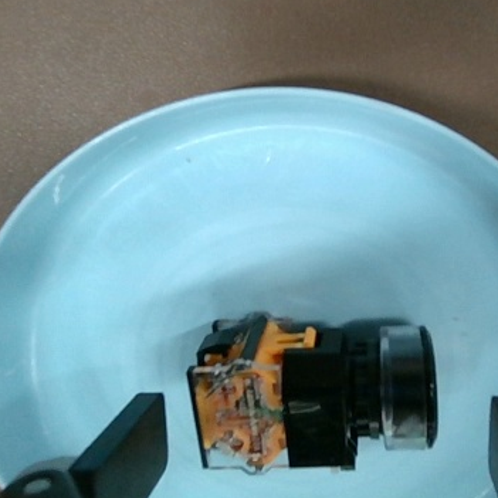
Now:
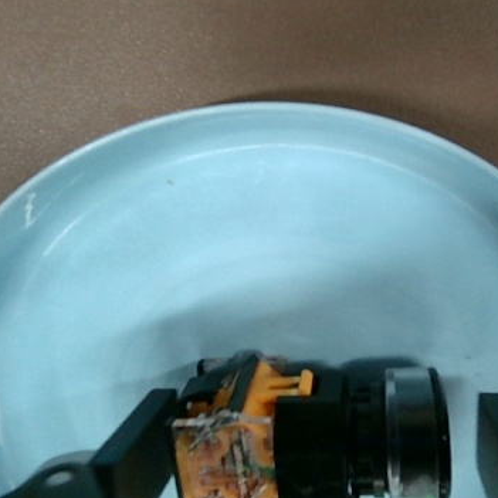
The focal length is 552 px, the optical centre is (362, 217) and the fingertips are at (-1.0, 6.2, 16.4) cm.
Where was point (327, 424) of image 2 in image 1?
[328, 373]
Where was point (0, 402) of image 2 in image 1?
[38, 365]
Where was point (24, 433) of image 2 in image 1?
[60, 393]
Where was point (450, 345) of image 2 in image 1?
[439, 307]
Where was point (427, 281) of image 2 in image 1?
[419, 250]
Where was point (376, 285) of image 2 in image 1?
[373, 253]
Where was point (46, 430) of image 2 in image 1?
[78, 390]
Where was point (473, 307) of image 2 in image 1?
[460, 274]
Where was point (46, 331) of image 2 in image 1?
[77, 298]
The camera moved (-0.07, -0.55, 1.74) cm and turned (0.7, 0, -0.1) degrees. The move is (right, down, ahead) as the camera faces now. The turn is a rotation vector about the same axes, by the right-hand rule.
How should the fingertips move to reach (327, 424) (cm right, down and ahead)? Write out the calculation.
In image 1: (328, 373)
Lens distortion: small
Without the rotation = (328, 373) rotated by (-0.7, 0, 0.1) degrees = (328, 380)
Parallax in y = 380 − 424 = -44 px
Pixels from centre = 380 − 217 = 163 px
Depth = (focal length × move down − pixels from centre × move ahead) ÷ parallax = (552 × (-0.55) − 163 × 1.74) ÷ (-44) = (-303.6 − 283.62) ÷ (-44) = -587.22 ÷ (-44) = 13.3 cm
Right of the camera = (x − centre x) × depth ÷ focal length = (327 − 362) × 13.3 ÷ 552 = -0.8 cm
Down from the camera = (y − centre y) × depth ÷ focal length = (424 − 217) × 13.3 ÷ 552 = 5.0 cm
Offset = (right, down, depth) − fingertips = (-0.8, 5.0, 13.3) − (-1.0, 6.2, 16.4) = (0.2, -1.2, -3.1) cm
Between the fingers? maybe
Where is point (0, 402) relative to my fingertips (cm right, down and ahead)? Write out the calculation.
In image 1: (38, 365)
Lens distortion: small
Without the rotation = (38, 365) rotated by (-0.7, 0, 0.1) degrees = (37, 372)
Parallax in x = 37 − 0 = 37 px
Pixels from centre = 37 − 362 = -325 px
Depth = (focal length × move right − pixels from centre × move ahead) ÷ parallax = (552 × (-0.07) − (-325) × 1.74) ÷ 37 = (-38.64 − (-565.5)) ÷ 37 = 526.86 ÷ 37 = 14.2 cm
Right of the camera = (x − centre x) × depth ÷ focal length = (0 − 362) × 14.2 ÷ 552 = -9.3 cm
Down from the camera = (y − centre y) × depth ÷ focal length = (402 − 217) × 14.2 ÷ 552 = 4.8 cm
Offset = (right, down, depth) − fingertips = (-9.3, 4.8, 14.2) − (-1.0, 6.2, 16.4) = (-8.3, -1.4, -2.2) cm
Between the fingers? no
